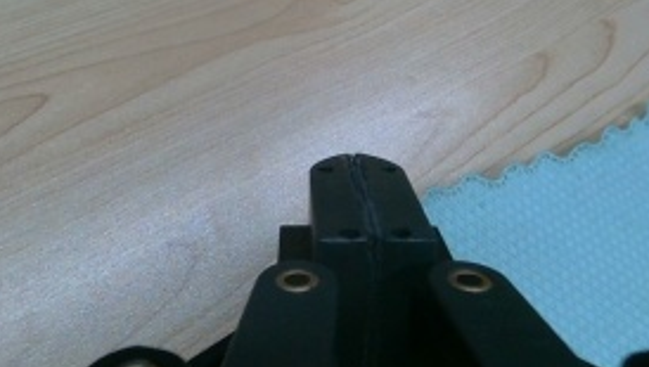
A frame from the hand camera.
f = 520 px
1. Estimate depth: the spot at pixel (24, 254). I need it in m.
Roughly 0.130 m
2. What's the as-the-crow-flies distance from the spot at pixel (463, 216) to the spot at pixel (150, 162)? I need it in m.
Roughly 0.089 m
3. Which is the far one, the spot at pixel (278, 29) or the spot at pixel (463, 216)?
The spot at pixel (278, 29)
4. What's the camera depth reading for the spot at pixel (20, 50)? I need it in m.
Roughly 0.154 m
